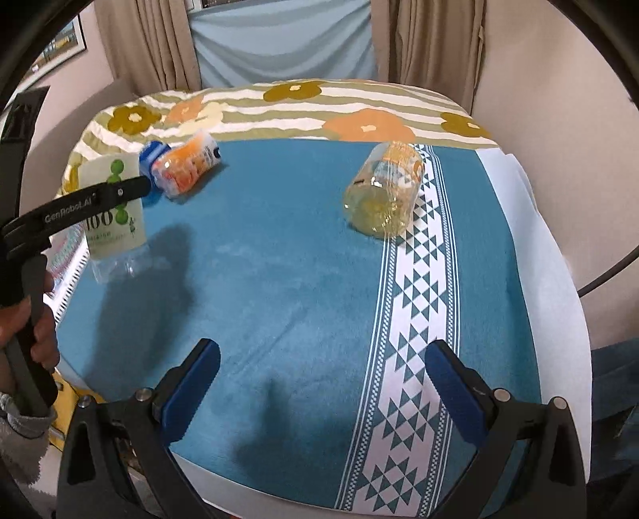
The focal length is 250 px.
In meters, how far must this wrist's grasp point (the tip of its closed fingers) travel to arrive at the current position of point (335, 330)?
0.049

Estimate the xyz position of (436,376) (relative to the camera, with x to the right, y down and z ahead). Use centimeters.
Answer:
(5.2, 4.7, 9.4)

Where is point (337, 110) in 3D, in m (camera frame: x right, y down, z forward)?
(0.060, -0.557, 0.711)

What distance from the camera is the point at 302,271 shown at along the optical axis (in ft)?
0.668

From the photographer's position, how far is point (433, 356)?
0.325 ft

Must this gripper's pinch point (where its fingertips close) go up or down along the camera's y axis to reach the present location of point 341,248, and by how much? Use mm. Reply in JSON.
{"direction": "up", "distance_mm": 57}

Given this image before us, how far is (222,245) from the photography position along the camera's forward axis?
0.223m

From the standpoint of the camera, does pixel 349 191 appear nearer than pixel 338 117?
Yes

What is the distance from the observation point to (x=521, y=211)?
177mm

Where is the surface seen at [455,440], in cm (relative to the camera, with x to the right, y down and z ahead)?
(9.6, 11.9, 12.4)

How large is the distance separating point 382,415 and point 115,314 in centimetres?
26.8

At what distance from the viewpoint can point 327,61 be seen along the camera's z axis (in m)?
1.022

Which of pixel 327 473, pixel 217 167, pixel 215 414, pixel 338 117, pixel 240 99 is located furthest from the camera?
pixel 240 99

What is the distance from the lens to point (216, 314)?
0.188 m

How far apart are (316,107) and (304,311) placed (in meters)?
0.819

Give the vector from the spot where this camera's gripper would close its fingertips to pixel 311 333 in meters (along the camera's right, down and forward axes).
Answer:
(-0.007, 0.008, 0.047)

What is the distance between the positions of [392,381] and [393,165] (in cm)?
16.5

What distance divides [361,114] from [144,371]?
2.836 ft

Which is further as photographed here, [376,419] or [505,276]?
[505,276]

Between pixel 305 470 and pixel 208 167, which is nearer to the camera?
pixel 305 470

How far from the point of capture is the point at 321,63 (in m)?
1.036

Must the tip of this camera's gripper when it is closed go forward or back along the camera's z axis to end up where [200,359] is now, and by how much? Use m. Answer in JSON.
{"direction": "back", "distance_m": 0.043}

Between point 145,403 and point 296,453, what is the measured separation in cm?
11.6

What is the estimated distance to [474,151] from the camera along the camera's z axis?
291 mm

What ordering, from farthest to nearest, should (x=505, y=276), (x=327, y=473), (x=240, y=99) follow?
(x=240, y=99), (x=505, y=276), (x=327, y=473)

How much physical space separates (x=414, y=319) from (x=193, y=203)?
10.54 inches

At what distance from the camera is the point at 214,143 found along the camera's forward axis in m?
0.259
